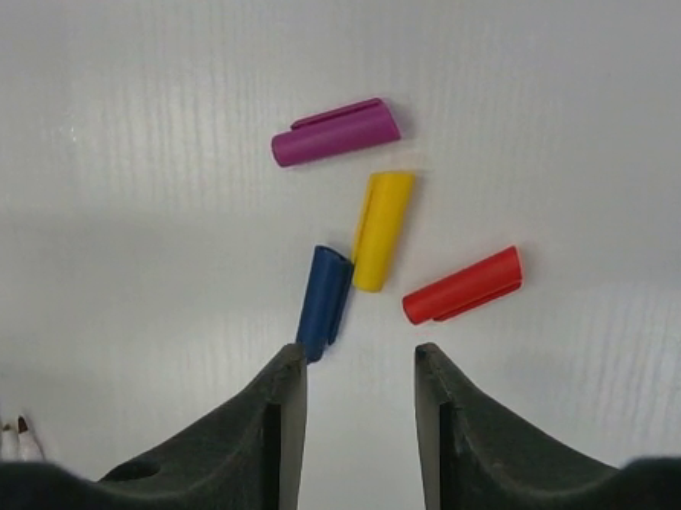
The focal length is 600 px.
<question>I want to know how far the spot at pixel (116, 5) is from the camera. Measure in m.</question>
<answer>0.211 meters.</answer>
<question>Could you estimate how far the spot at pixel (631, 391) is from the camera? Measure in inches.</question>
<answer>7.7 inches.</answer>
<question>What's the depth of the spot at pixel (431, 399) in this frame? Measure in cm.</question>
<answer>10.5 centimeters.</answer>
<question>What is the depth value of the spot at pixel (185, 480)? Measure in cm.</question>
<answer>6.8 centimeters.</answer>
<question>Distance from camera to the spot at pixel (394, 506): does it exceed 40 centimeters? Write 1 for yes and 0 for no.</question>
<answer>0</answer>
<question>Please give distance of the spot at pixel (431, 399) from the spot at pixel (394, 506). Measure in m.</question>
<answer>0.142 meters.</answer>
